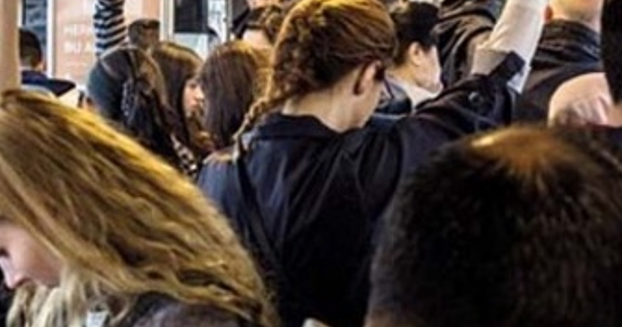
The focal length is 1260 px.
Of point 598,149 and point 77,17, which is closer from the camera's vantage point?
point 598,149

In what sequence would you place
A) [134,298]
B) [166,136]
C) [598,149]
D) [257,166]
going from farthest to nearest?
[166,136], [257,166], [134,298], [598,149]

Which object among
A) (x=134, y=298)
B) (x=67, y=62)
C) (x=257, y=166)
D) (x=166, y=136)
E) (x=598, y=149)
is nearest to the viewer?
(x=598, y=149)

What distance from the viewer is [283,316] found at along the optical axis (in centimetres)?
215

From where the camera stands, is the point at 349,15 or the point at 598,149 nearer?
the point at 598,149

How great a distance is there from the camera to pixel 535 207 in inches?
39.7

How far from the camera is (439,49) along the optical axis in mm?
3259

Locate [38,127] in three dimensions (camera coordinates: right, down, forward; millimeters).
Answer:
(-331, -44, 1521)

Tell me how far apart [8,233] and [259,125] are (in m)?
0.74

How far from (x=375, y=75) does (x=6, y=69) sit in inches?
27.0

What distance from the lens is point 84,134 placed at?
5.05 feet

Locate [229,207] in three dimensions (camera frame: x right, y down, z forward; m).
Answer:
(-0.14, 0.07, 2.16)

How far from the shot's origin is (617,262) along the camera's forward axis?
1024 millimetres

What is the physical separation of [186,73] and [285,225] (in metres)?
1.02

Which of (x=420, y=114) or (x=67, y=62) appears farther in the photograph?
(x=67, y=62)

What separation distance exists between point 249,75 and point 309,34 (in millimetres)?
583

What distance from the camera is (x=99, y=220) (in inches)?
58.6

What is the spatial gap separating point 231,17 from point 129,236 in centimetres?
563

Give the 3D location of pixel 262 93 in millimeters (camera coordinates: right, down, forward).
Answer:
(-96, -138, 2488)

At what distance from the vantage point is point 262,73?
2702 millimetres

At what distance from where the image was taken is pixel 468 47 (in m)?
2.82

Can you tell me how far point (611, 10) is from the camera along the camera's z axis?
5.18 ft

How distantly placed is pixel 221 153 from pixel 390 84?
90 cm
